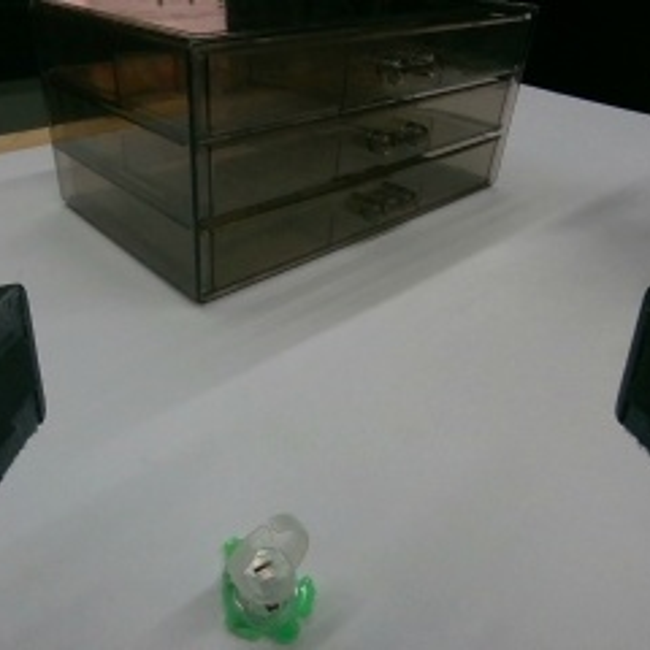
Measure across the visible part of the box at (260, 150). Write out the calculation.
True size ≈ 25.9 cm
Endpoints: (55, 150), (502, 150)
Size in the image = 502 - 55 = 447 px
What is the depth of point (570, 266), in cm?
29.6
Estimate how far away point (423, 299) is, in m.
0.26
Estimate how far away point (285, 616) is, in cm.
13.6
